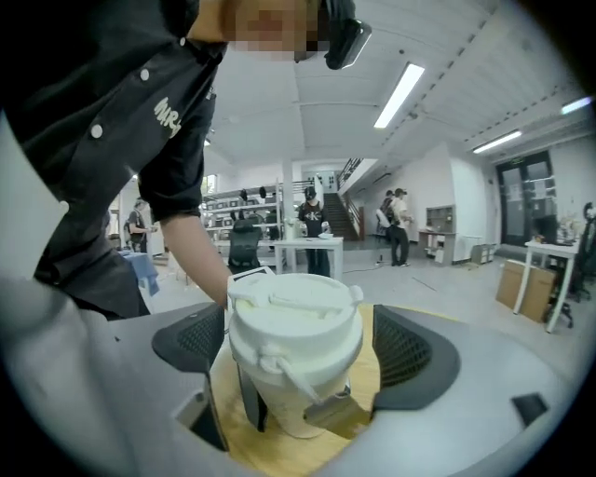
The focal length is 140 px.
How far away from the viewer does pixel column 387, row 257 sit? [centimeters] 326.6 cm from the camera.
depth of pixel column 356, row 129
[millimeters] I'd say 2373 mm.
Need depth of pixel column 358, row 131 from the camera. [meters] Close to 2.463 m.
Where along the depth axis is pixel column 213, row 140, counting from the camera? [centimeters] Roughly 247.0 cm from the viewpoint.
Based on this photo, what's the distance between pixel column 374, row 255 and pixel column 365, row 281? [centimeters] Looks like 140.7 cm.
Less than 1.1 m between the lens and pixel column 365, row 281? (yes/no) no
